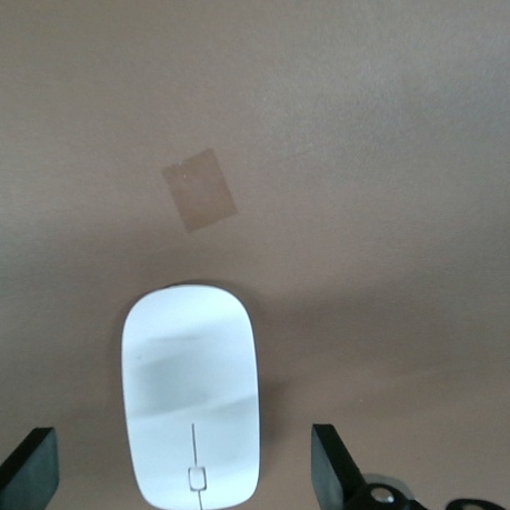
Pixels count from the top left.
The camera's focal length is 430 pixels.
Query: How far away from the fingertips is the mouse at pixel (189, 355) (centimetres)? A rough figure will do. Just the number.
Result: 3
